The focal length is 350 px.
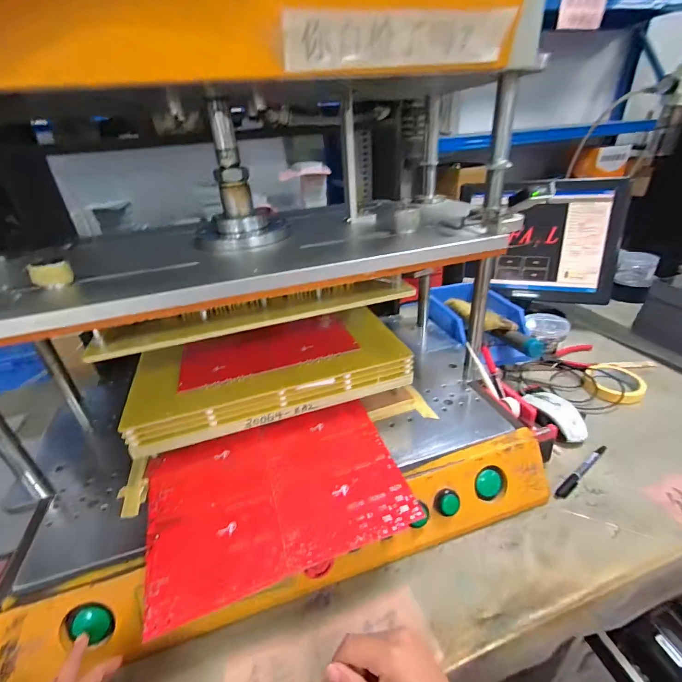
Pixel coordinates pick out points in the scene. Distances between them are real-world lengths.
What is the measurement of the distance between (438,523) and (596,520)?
0.21 m

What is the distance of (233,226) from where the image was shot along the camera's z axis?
0.48 metres

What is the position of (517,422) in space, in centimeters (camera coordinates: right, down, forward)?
(25.5, 11.8, 51.2)

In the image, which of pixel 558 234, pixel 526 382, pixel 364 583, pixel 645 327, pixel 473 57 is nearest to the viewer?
pixel 473 57

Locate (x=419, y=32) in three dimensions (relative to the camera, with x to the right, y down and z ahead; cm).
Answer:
(6.9, -26.9, 30.9)

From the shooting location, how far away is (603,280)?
2.646ft

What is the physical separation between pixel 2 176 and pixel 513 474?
841 millimetres

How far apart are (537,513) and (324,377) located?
334 millimetres

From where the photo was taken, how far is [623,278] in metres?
1.00

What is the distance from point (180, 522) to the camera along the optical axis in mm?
394

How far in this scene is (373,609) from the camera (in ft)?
1.30

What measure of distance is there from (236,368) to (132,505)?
0.690ft

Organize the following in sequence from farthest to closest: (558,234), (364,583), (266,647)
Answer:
(558,234)
(364,583)
(266,647)

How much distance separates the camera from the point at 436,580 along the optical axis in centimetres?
41.4

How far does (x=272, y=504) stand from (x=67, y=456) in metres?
0.44

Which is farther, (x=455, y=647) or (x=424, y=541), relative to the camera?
(x=424, y=541)

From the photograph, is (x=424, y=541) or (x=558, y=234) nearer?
(x=424, y=541)

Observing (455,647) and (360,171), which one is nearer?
(455,647)

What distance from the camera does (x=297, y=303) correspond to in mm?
465

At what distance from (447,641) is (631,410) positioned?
50.0 centimetres

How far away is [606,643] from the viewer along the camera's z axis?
1.536 ft

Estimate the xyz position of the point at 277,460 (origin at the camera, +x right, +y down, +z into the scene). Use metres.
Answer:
(-0.082, 0.153, 0.454)

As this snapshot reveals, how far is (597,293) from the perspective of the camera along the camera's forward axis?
0.82m
